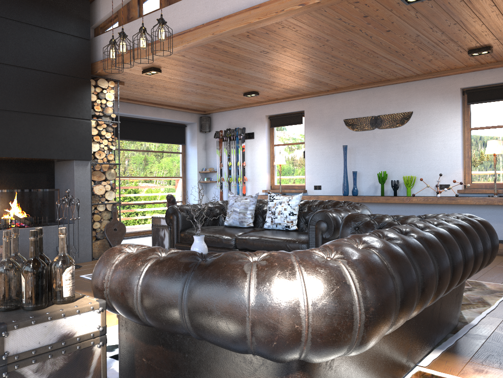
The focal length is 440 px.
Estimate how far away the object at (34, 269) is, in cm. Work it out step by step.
Edges: (34, 229), (34, 310)
True size ~ 29.7 cm
Apparent size = 310 - 229 = 81 px
Depth = focal length * true size / apparent size = 440 * 29.7 / 81 = 161.3 cm
